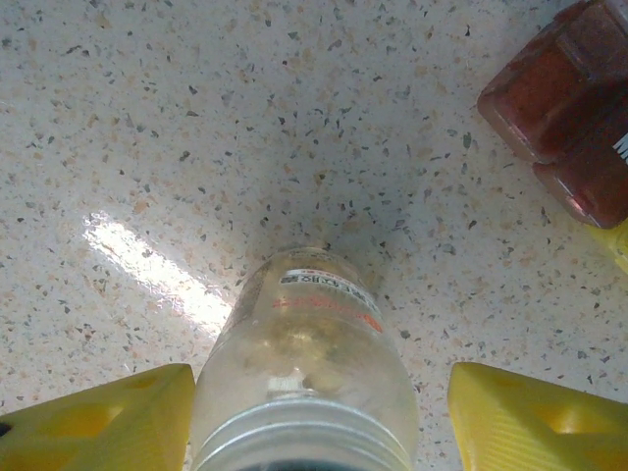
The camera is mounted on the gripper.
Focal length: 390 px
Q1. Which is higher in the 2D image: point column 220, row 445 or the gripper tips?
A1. The gripper tips.

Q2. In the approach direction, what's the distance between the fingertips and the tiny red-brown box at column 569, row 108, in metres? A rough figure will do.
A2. 0.05 metres.

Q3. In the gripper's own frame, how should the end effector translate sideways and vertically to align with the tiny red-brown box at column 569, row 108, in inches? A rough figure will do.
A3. 3 inches to the right; 2 inches up.

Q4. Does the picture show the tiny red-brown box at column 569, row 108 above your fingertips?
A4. Yes.

